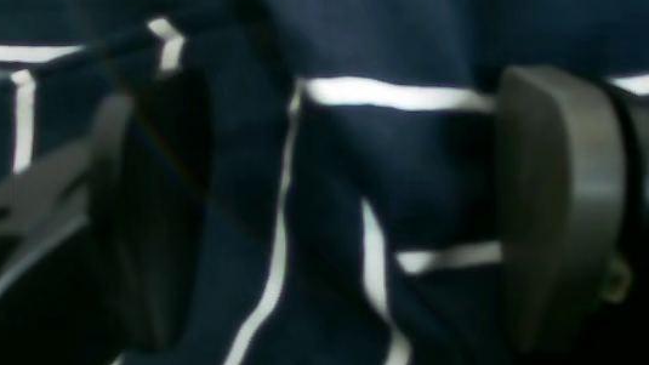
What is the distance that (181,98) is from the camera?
0.321 ft

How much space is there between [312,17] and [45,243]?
4.6 cm

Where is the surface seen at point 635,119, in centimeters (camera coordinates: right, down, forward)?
(3.8, -0.8, 7.7)

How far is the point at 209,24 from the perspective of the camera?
11.0 centimetres

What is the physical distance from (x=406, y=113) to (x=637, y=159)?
32 mm

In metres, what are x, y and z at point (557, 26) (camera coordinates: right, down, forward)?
(0.034, -0.023, 0.094)

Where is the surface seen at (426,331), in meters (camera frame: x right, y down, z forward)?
(0.014, 0.021, 0.093)

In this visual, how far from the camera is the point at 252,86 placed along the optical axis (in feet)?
0.351

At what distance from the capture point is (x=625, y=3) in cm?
9.2

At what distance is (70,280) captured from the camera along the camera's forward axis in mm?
79

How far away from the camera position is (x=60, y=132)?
115 millimetres

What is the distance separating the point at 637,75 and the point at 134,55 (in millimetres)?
81

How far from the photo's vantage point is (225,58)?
10.9 centimetres

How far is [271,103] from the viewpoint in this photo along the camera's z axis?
0.347 feet

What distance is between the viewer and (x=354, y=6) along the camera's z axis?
9.5 cm
